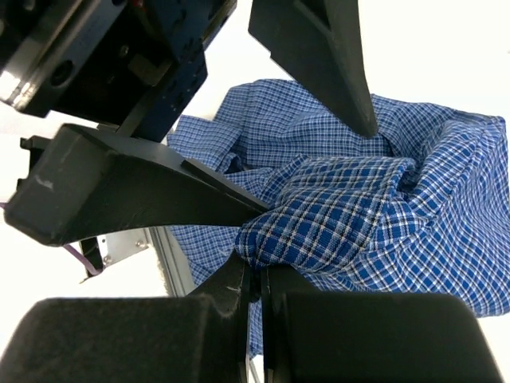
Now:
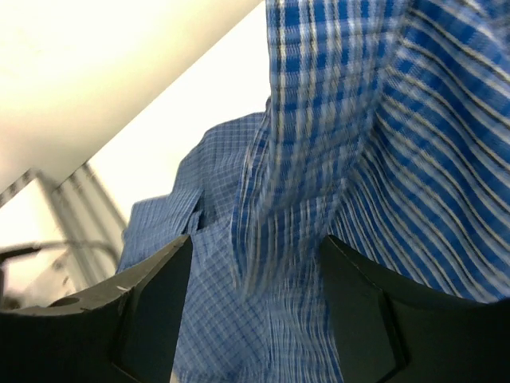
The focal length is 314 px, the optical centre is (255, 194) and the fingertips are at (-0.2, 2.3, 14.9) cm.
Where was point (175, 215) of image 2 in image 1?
[214, 149]
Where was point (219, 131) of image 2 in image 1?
[271, 87]
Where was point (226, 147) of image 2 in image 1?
[272, 104]
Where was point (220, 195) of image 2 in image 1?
[254, 145]
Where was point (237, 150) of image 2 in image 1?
[280, 112]
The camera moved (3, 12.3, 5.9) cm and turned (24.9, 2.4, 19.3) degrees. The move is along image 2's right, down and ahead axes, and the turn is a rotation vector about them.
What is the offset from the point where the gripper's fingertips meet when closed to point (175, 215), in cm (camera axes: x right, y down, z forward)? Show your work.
In image 1: (214, 149)
Lens distortion: small
Corrected for the turn = (214, 149) rotated by (-24.9, -2.4, -19.3) degrees = (209, 306)
Shift in y = 306 - 215 = 91 px
Pixels from centre = 306 - 194 = 112 px
Depth = (focal length × move down - pixels from centre × move ahead) / shift = (314 × 12.3 - 112 × 5.9) / 91 = (3862.2 - 660.8) / 91 = 3201.4 / 91 = 35.2 cm
Right of the camera = (x - centre x) × depth / focal length = (175 - 255) × 35.2 / 314 = -9.0 cm
Down from the camera = (y - centre y) × depth / focal length = (215 - 194) × 35.2 / 314 = 2.4 cm
From the fingertips = (right, down, depth) - fingertips = (-9.0, 2.4, 35.2) - (-0.2, 2.3, 14.9) = (-8.8, 0.1, 20.3) cm
Would the fingertips close on that exact spot? no
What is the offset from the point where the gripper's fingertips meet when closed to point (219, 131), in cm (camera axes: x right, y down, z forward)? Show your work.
In image 1: (271, 87)
Lens distortion: small
Corrected for the turn = (271, 87) rotated by (-24.9, -2.4, -19.3) degrees = (245, 228)
Shift in y = 228 - 131 = 97 px
Pixels from centre = 228 - 194 = 34 px
Depth = (focal length × move down - pixels from centre × move ahead) / shift = (314 × 12.3 - 34 × 5.9) / 97 = (3862.2 - 200.6) / 97 = 3661.6 / 97 = 37.7 cm
Right of the camera = (x - centre x) × depth / focal length = (219 - 255) × 37.7 / 314 = -4.3 cm
Down from the camera = (y - centre y) × depth / focal length = (131 - 194) × 37.7 / 314 = -7.6 cm
From the fingertips = (right, down, depth) - fingertips = (-4.3, -7.6, 37.7) - (-0.2, 2.3, 14.9) = (-4.1, -9.9, 22.8) cm
Would the fingertips close on that exact spot? no
